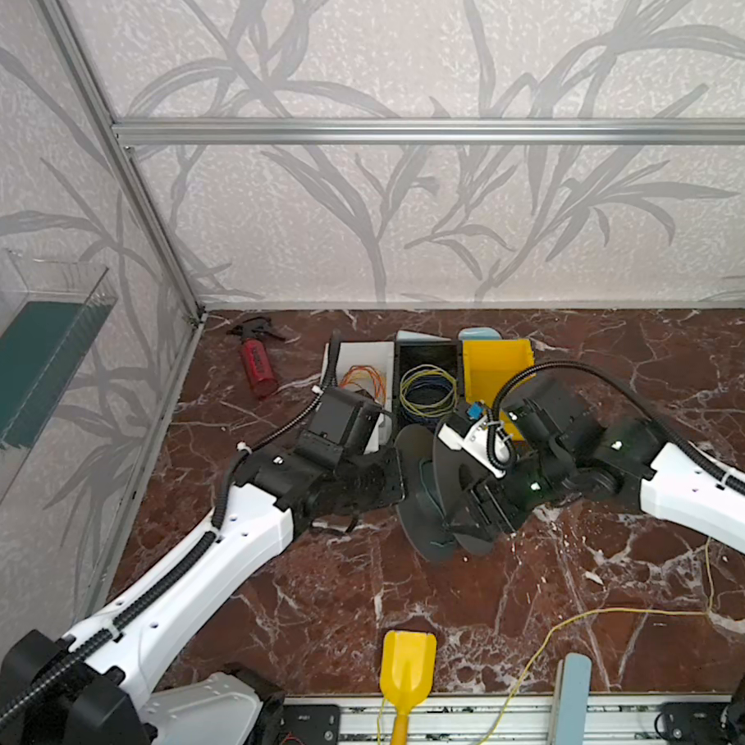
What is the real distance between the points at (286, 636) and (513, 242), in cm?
77.5
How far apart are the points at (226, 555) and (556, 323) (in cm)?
85.2
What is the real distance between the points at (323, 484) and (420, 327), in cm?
66.6
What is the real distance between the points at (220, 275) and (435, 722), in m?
0.89
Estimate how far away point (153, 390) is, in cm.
114.2
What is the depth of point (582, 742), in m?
0.73
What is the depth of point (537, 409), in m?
0.60
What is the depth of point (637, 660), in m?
0.82
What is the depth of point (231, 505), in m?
0.53
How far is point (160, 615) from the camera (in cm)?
44.2
